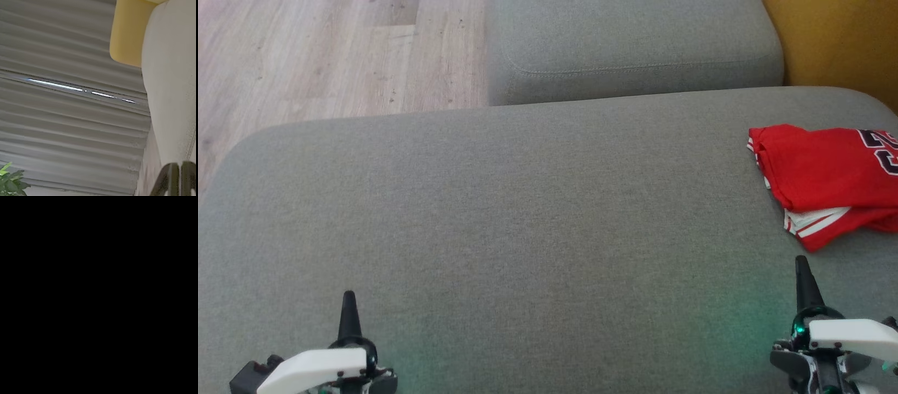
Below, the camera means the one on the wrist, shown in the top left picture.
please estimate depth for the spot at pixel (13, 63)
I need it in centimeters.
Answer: 392.8 centimeters.
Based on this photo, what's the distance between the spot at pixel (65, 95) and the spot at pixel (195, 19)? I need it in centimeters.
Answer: 334.4 centimeters.
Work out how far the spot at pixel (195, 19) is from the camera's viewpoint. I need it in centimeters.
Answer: 66.2 centimeters.
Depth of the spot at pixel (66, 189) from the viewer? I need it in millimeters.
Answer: 4274 millimeters.
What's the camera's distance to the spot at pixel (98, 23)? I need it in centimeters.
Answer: 368.4 centimeters.
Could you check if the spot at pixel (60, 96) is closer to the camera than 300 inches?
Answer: Yes.
